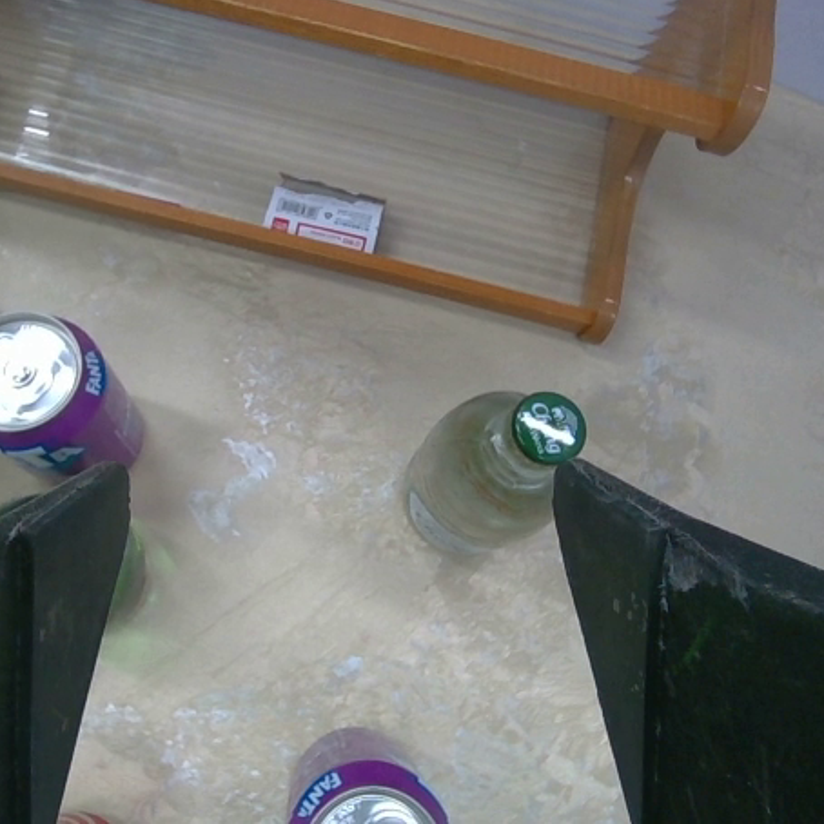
Relative to the gripper, the purple can at (x=40, y=398) is on the left.
The distance from the camera to the wooden rack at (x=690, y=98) is 12.2 inches.
The left/right gap between the gripper fingers and the wooden rack measures 6.0 inches right.
